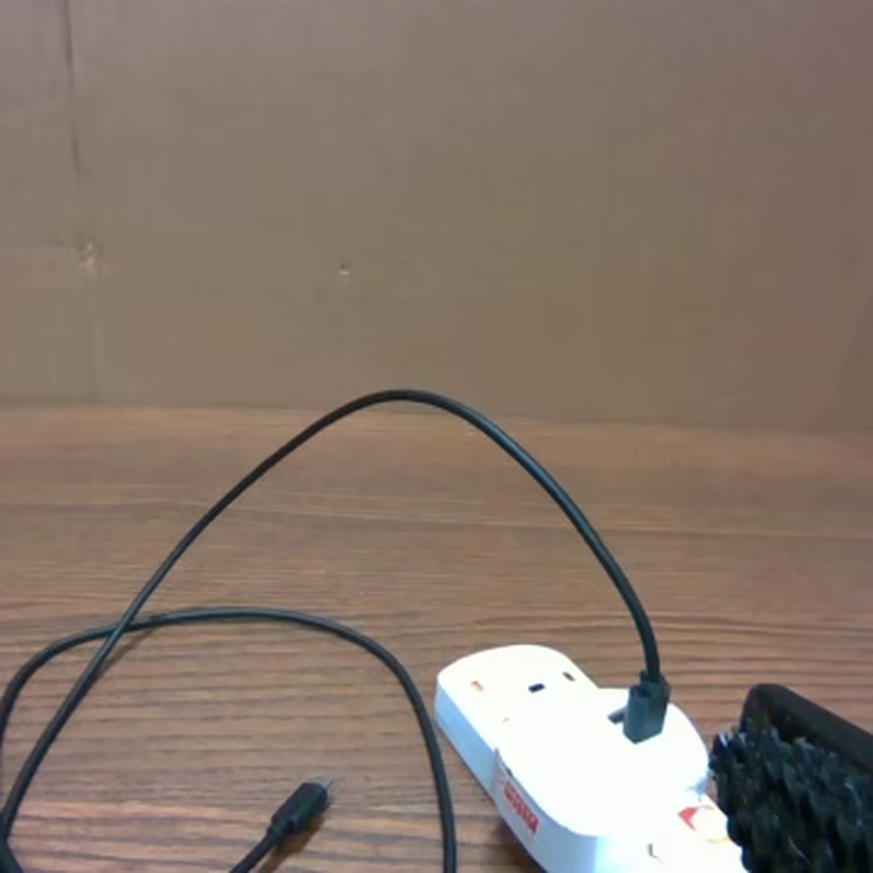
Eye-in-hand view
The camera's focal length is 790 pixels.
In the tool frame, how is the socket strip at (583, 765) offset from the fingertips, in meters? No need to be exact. right: 0.07 m, down: 0.13 m, forward: 0.11 m
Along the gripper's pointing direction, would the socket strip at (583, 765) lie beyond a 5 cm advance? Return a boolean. true
